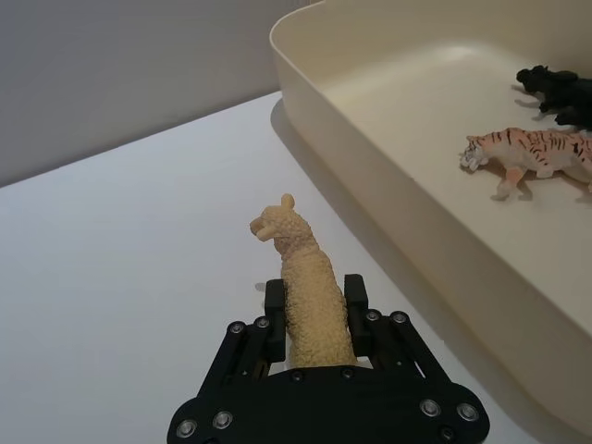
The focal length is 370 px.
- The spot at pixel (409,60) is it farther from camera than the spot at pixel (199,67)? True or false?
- True
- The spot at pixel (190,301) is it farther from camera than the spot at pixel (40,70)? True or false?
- False
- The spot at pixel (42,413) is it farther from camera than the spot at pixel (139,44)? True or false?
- False
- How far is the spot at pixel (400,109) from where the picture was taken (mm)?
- Roughly 327 millimetres
